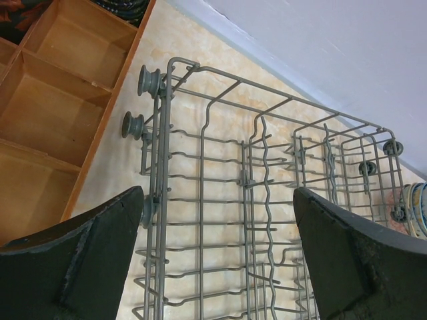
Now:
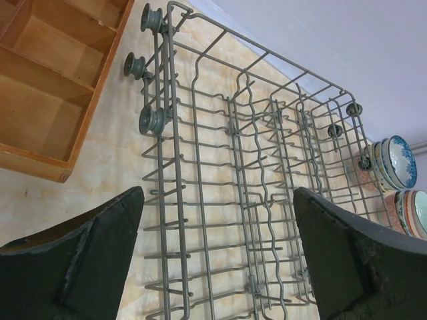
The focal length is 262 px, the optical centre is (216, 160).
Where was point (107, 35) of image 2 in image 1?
[103, 93]
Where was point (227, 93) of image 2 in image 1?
[242, 136]
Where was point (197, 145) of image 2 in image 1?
[202, 202]
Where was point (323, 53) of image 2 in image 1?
[361, 80]
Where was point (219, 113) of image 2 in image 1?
[231, 162]
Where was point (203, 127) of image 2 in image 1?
[211, 180]
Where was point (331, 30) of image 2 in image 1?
[373, 57]
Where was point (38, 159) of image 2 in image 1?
hidden
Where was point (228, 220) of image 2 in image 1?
[230, 286]
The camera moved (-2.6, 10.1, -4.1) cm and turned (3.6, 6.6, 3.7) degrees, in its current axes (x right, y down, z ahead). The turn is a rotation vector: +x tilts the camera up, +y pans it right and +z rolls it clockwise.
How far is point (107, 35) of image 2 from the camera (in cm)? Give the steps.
In image 1: (103, 93)
Lens distortion: small
Corrected for the turn = (103, 93) rotated by (-3.6, -6.6, -3.7) degrees = (63, 116)
Disparity in y = 116 - 35 = 81 px
Pixels from centre = 116 - 160 = -44 px
Depth = (focal length · move down - pixels from centre · move ahead) / disparity = (262 · 10.1 - (-44) · (-4.1)) / 81 = (2646.2 - 180.4) / 81 = 2465.8 / 81 = 30.4 cm
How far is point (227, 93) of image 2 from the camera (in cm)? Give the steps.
In image 1: (242, 136)
Lens distortion: small
Corrected for the turn = (242, 136) rotated by (-3.6, -6.6, -3.7) degrees = (211, 152)
Disparity in y = 152 - 93 = 59 px
Pixels from centre = 152 - 160 = -8 px
Depth = (focal length · move down - pixels from centre · move ahead) / disparity = (262 · 10.1 - (-8) · (-4.1)) / 59 = (2646.2 - 32.8) / 59 = 2613.4 / 59 = 44.3 cm
